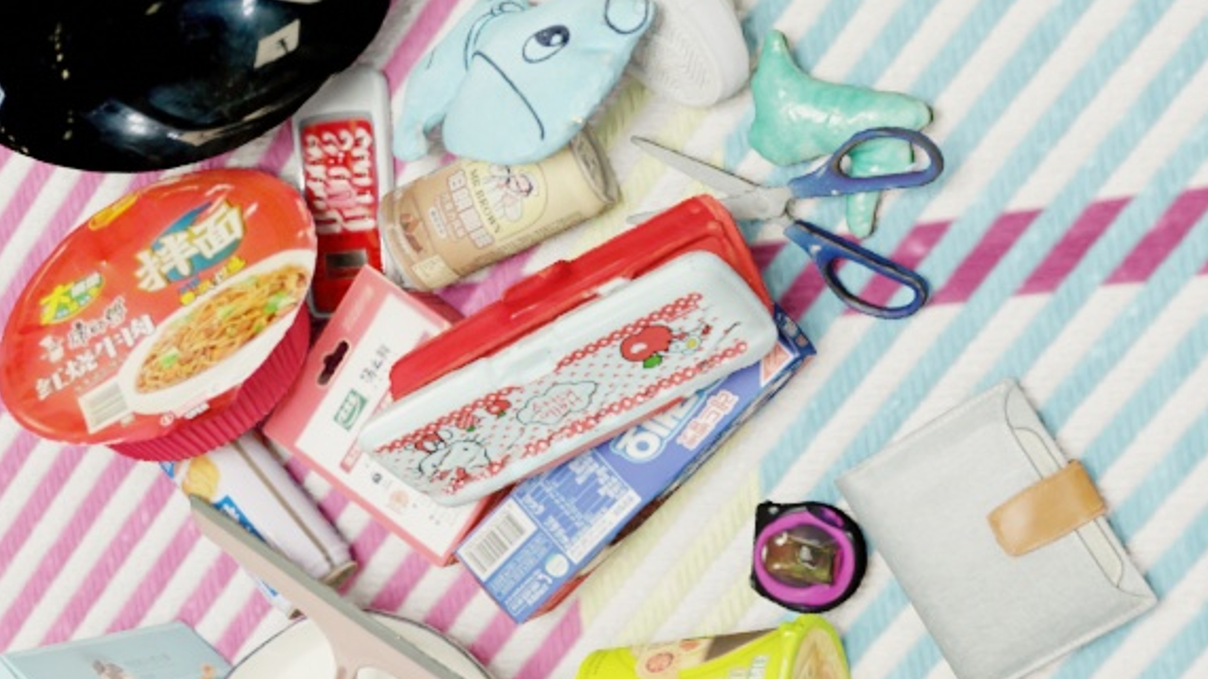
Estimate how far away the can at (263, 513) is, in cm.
108.0
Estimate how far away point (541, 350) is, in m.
0.883
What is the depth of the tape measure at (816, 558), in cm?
97.4
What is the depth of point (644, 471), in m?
0.966
